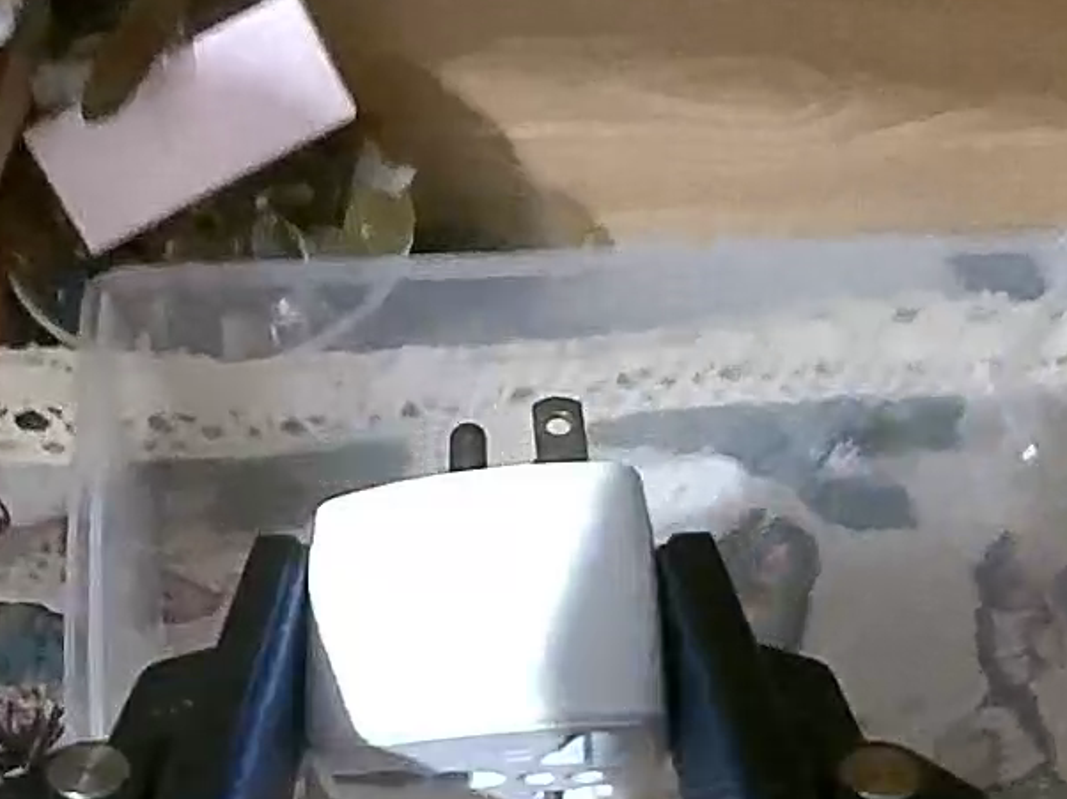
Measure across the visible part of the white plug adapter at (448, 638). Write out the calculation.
Real size ≈ 3.5 cm
Edge pixels: (310, 644), (660, 631)
Size in pixels = √((660 - 310)² + (644 - 631)²) = 350 px
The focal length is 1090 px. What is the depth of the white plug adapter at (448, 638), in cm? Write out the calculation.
Distance from the camera = focal length × real size / size in pixels = 1090 × 3.5 / 350 = 10.9 cm
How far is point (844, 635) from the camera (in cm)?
25.2
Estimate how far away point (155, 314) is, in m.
0.22
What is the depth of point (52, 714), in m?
0.21
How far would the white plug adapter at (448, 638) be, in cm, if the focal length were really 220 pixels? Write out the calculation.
Distance from the camera = focal length × real size / size in pixels = 220 × 3.5 / 350 = 2.2 cm
